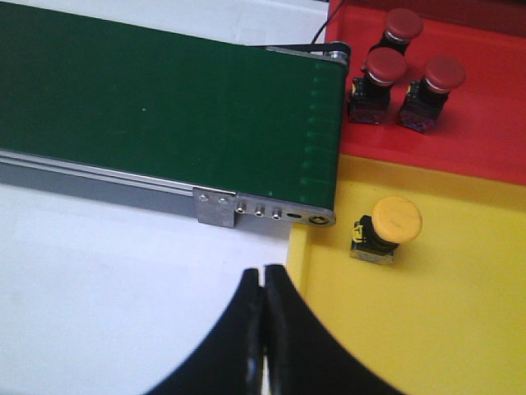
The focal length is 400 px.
Q1. Within the frame, could more equal-width items be lined up side by side to the left of the yellow tray at 433,320 than to its right?
A1. yes

Q2. To drop the red tray at 477,140 out of the shot soonest, which way should the camera pan, right or left?
A2. left

